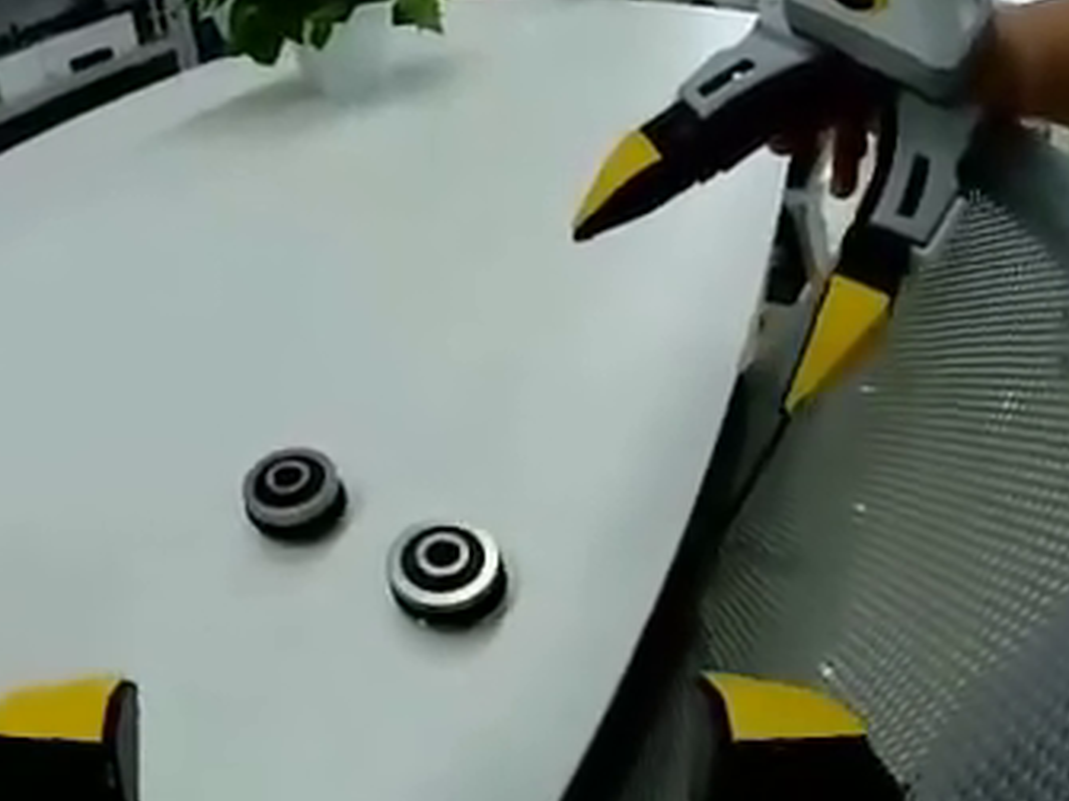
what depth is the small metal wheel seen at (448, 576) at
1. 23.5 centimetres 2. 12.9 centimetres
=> 1. 23.5 centimetres
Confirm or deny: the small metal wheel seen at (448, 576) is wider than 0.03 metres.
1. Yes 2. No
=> 1. Yes
